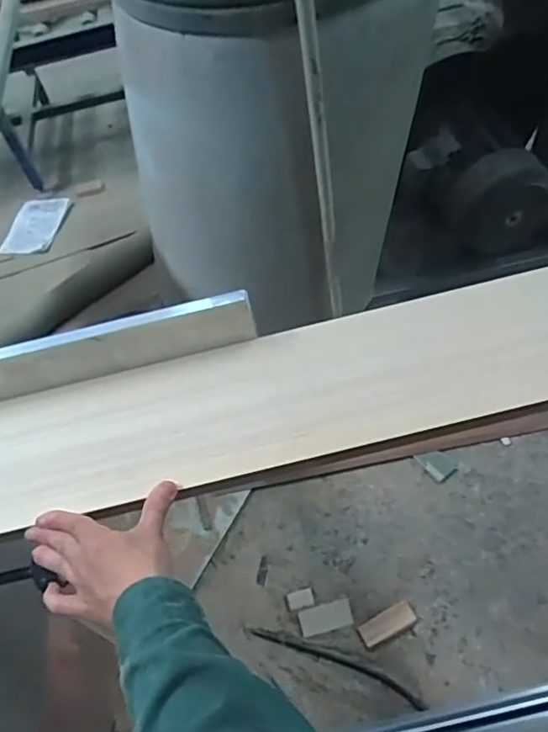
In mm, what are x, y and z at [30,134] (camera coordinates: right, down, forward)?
(-1006, -958, 2354)

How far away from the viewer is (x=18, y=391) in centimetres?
64.9

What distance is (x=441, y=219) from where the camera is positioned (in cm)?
143.8

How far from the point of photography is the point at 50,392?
64.8 centimetres

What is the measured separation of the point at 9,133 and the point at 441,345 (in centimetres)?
206.2

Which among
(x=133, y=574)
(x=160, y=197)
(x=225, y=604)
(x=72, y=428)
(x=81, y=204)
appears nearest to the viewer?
(x=133, y=574)

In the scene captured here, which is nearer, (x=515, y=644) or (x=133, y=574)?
(x=133, y=574)

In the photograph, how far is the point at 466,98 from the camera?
1473 mm

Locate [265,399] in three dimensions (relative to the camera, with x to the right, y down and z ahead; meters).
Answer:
(-0.009, 0.035, 0.608)

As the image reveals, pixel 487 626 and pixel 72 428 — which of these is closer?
pixel 72 428

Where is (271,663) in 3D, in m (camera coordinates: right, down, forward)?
(-0.006, 0.634, 1.214)

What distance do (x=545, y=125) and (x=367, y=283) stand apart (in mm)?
625

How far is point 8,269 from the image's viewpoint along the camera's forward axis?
2.04m

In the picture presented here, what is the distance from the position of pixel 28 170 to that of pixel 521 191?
174.6 cm

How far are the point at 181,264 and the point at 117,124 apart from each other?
150.7 cm

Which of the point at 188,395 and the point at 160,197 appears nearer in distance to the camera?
the point at 188,395

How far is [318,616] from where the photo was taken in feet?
4.13

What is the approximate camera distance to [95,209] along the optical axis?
220.6 centimetres

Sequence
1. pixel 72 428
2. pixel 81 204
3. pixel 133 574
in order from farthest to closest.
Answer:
pixel 81 204 → pixel 72 428 → pixel 133 574

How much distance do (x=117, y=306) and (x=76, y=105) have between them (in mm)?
1110

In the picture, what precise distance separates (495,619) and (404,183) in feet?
3.40

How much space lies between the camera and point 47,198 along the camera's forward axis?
214.4 centimetres

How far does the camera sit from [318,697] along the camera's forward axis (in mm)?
1180
